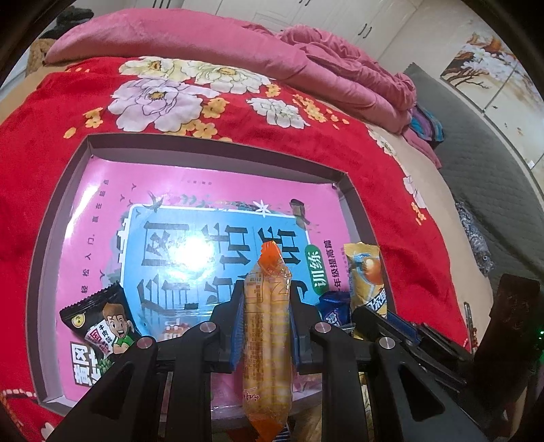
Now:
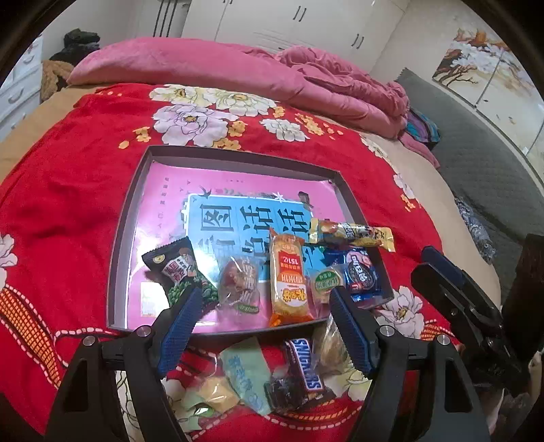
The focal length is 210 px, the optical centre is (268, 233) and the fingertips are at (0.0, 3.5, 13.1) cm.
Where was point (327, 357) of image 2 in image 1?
out of view
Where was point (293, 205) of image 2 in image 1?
[281, 220]
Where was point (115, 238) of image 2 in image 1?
[28, 282]
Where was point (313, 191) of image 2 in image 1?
[311, 199]
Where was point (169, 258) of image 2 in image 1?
[90, 323]
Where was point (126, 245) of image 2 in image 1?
[47, 287]
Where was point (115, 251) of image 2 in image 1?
[30, 302]
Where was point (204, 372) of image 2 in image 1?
out of view
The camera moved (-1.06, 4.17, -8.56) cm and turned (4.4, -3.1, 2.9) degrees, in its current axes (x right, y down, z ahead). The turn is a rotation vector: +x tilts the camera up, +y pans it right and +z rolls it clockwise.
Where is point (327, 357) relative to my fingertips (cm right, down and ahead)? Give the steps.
Match in image 1: out of view, so can't triangulate
Estimated depth: about 15.4 cm
Right of the camera: about 5.2 cm
Down from the camera: about 10.8 cm
Offset = (right, down, depth) - fingertips = (5.2, 10.8, 15.4) - (0.0, 3.5, 13.1) = (5.2, 7.3, 2.3) cm
Would the fingertips close on that exact spot? no
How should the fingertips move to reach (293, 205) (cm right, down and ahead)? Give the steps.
Match in image 1: (281, 220)
Lens distortion: small
With the camera's turn undone = (281, 220) rotated by (-4.4, 3.1, -2.9) degrees = (292, 235)
Shift in y = 235 - 205 = 30 px
Pixels from centre = 235 - 233 = 2 px
Depth = (focal length * move down - pixels from centre * move ahead) / shift = (210 * 4.17 - 2 * (-8.56)) / 30 = (875.7 - (-17.12)) / 30 = 892.82 / 30 = 29.8 cm
Right of the camera = (x - centre x) * depth / focal length = (293 - 268) * 29.8 / 210 = 3.5 cm
Down from the camera = (y - centre y) * depth / focal length = (205 - 233) * 29.8 / 210 = -4.0 cm
Offset = (right, down, depth) - fingertips = (3.5, -4.0, 29.8) - (0.0, 3.5, 13.1) = (3.5, -7.5, 16.7) cm
Would the fingertips close on that exact spot? no
